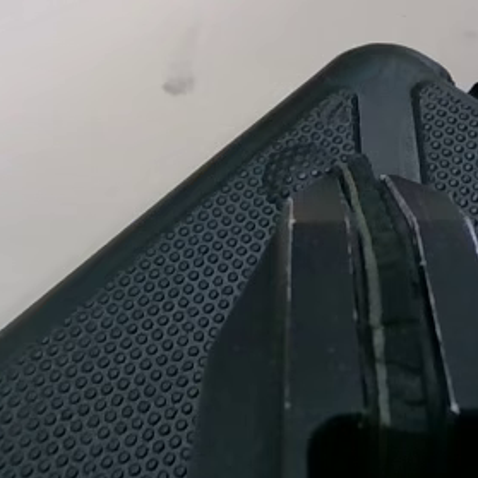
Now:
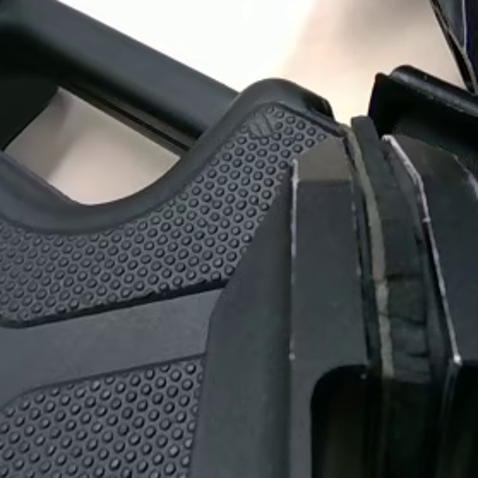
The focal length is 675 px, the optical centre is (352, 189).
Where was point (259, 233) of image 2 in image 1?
on the gripper
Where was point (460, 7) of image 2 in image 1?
moved
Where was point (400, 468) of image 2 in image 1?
on the gripper
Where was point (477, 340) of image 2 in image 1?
on the gripper
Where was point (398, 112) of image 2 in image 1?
moved
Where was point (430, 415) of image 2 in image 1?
on the gripper
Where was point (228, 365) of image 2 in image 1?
on the gripper
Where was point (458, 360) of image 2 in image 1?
on the gripper
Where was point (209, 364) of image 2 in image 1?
on the gripper
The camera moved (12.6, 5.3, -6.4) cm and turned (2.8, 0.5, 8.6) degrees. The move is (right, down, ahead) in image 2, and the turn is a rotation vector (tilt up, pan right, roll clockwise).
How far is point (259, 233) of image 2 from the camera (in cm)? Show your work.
Same point in image 1: it moves with the camera, so can't triangulate
Depth ≈ 7.1 cm
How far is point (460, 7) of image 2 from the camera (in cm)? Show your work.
Same point in image 1: it moved, so can't triangulate
Depth ≈ 13.5 cm
